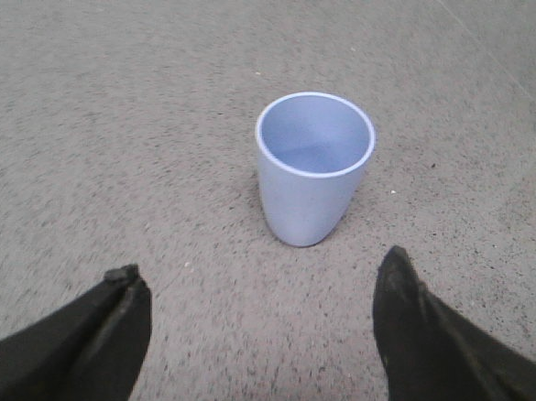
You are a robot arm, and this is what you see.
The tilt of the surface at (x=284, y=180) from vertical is 5 degrees.
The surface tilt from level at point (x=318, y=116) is 86 degrees.
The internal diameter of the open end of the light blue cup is 73 mm.
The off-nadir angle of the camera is 37 degrees.
